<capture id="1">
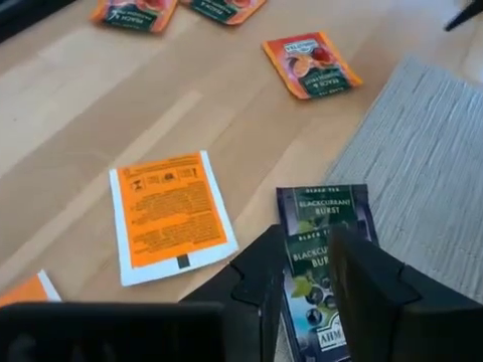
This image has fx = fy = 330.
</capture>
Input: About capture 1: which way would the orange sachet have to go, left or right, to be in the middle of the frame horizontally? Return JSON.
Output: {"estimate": "right"}
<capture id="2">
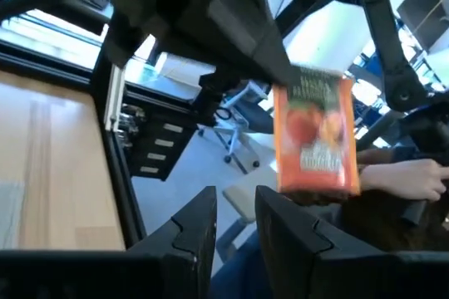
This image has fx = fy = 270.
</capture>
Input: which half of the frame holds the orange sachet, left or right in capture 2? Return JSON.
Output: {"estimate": "right"}
